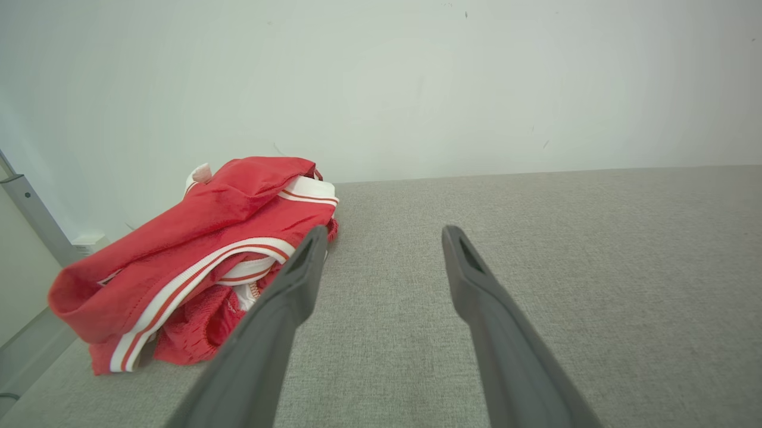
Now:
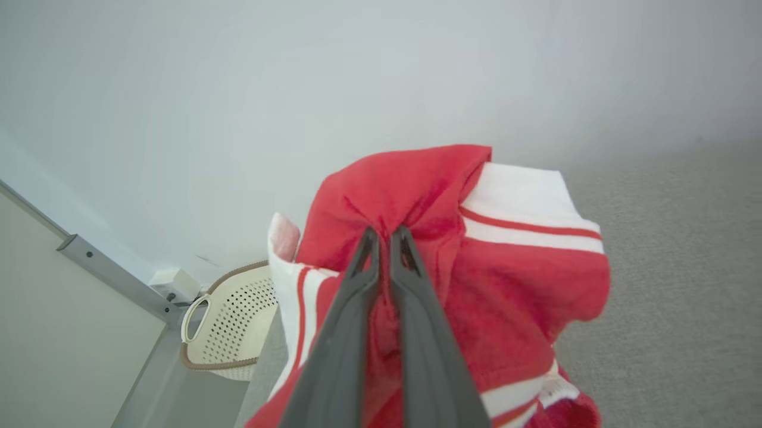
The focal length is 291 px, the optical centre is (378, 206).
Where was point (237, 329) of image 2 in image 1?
hidden
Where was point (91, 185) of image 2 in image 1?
[57, 134]
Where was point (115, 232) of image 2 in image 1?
[61, 180]
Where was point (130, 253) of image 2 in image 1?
[66, 203]
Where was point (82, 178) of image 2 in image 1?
[52, 127]
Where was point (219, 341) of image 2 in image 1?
hidden
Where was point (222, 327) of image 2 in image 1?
hidden
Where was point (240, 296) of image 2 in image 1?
hidden
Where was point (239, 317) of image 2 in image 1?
hidden
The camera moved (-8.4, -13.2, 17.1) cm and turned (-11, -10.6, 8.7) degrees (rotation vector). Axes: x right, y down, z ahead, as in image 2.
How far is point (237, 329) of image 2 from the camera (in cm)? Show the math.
Same point in image 1: hidden, so can't triangulate
Depth ≈ 60.8 cm
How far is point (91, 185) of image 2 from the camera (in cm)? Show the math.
Same point in image 1: (57, 134)
Lens distortion: too large to triangulate
Depth ≈ 46.5 cm
